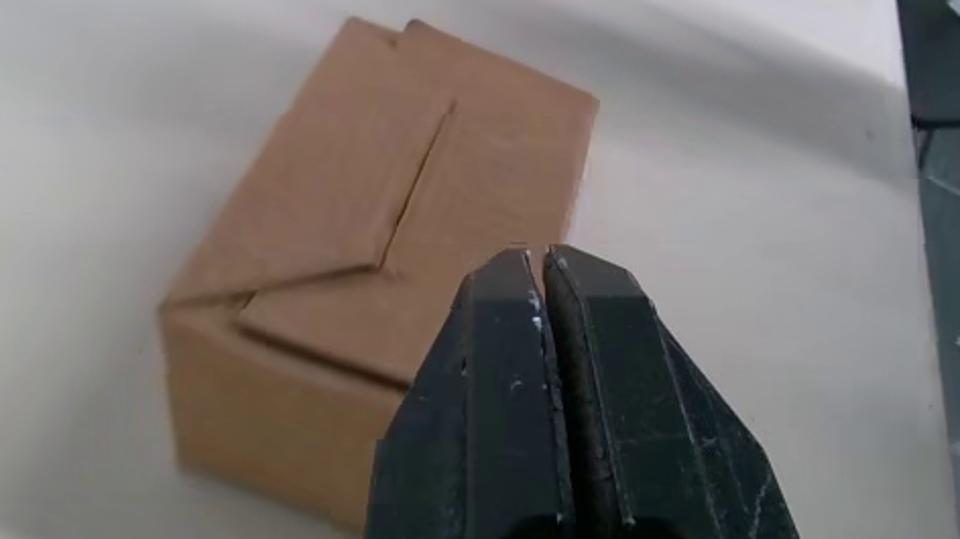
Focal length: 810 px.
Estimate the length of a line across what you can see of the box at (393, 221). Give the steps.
Actual size: about 12.2 cm
Edge pixels: (227, 478), (500, 57)
Size in the image = sqrt((500 - 227)^2 + (478 - 57)^2) = 502 px
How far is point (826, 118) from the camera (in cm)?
38.2
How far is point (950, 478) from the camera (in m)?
0.254
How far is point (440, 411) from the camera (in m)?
0.066
